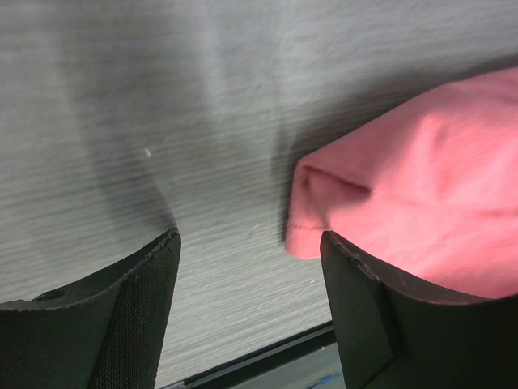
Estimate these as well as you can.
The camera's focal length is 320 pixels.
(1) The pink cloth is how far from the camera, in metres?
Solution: Measured from the camera, the pink cloth is 0.129 m away.
